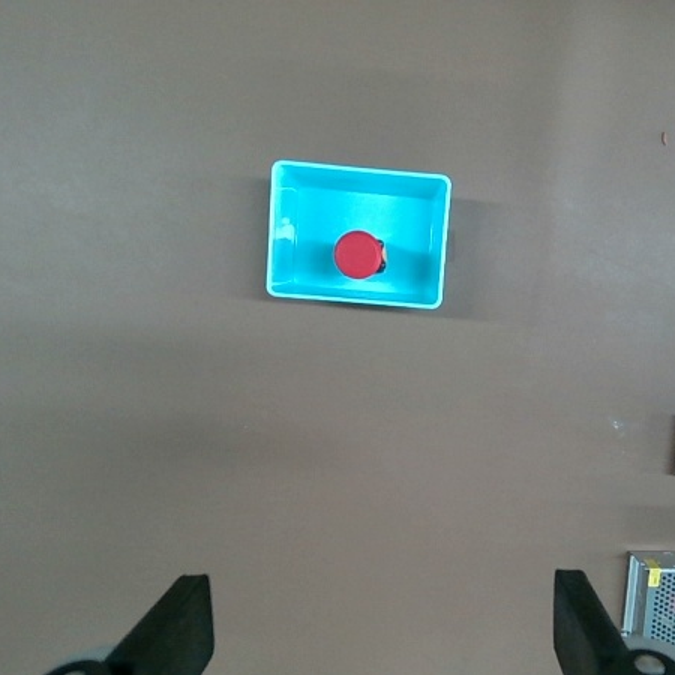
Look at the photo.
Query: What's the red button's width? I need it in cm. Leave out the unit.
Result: 4
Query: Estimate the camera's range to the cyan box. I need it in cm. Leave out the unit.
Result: 54
